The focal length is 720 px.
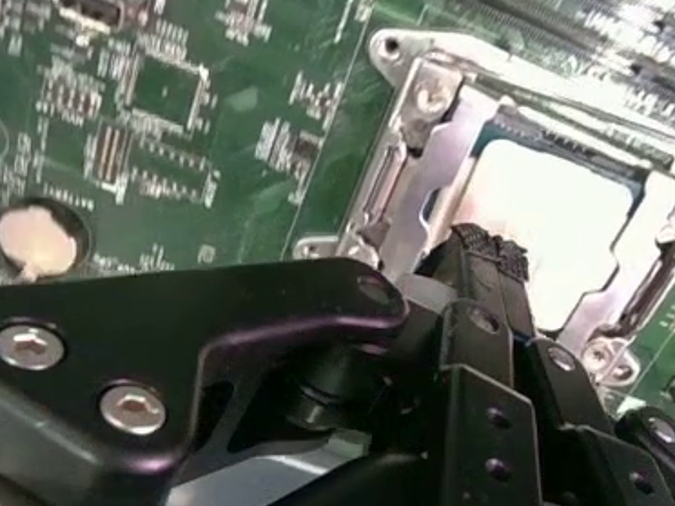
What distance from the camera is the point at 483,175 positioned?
0.17m

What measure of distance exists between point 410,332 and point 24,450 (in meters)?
0.06

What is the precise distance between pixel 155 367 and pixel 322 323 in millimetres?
28

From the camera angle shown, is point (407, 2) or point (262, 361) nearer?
point (262, 361)

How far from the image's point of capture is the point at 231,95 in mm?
177

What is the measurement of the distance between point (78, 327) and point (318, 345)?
0.114ft

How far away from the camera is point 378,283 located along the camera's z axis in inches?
4.48

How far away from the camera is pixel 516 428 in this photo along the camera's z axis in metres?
0.09

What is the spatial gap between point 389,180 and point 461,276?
45mm

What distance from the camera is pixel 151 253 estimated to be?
0.20m

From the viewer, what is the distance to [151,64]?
0.18 m

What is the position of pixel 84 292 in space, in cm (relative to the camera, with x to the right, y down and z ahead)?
(-2.8, 0.5, 8.3)

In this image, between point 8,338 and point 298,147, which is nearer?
point 8,338

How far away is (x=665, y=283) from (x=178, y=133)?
127 millimetres

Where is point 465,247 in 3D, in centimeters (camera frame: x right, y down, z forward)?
(2.7, -0.1, 14.8)

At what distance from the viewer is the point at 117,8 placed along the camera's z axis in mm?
159

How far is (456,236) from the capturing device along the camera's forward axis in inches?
6.01

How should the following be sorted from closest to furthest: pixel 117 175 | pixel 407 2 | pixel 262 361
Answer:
pixel 262 361 → pixel 407 2 → pixel 117 175

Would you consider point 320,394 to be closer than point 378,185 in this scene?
Yes

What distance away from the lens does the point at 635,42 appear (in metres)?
0.16

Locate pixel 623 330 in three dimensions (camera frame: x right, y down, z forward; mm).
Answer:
(77, 21, 187)

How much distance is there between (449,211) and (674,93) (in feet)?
0.19

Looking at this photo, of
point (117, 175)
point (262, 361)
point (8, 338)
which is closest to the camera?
point (8, 338)
